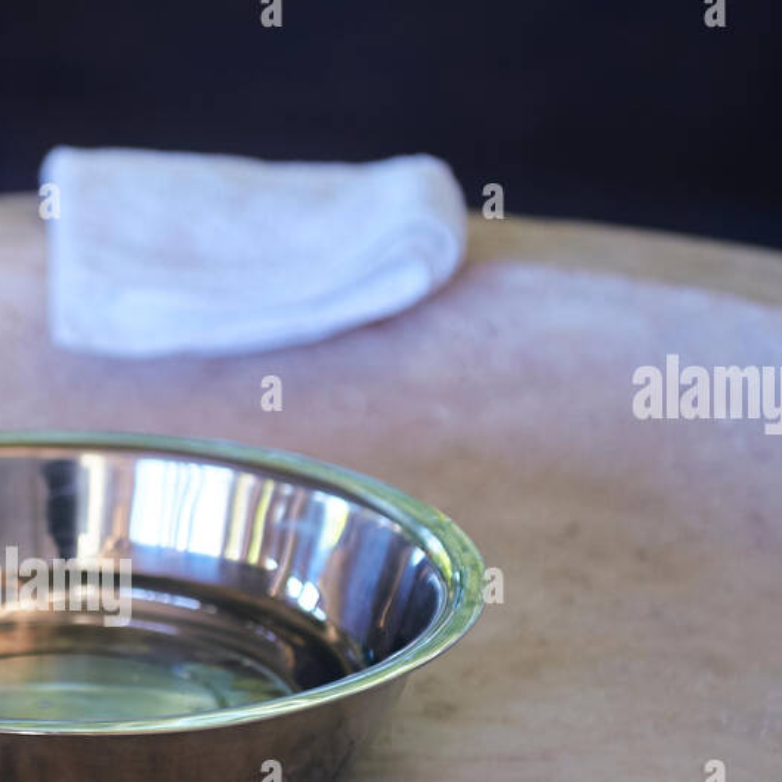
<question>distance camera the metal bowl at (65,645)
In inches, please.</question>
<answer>39.5 inches from the camera.</answer>
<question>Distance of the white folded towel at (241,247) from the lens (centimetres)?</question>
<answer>I'd estimate 117.4 centimetres.</answer>
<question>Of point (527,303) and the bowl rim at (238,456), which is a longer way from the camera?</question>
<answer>It would be point (527,303).</answer>
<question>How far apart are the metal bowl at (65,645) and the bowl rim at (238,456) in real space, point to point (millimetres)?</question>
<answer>Somewhere around 87 millimetres.</answer>
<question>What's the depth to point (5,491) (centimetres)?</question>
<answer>It's roughly 103.3 centimetres from the lens.</answer>
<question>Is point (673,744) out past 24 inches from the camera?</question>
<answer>yep</answer>
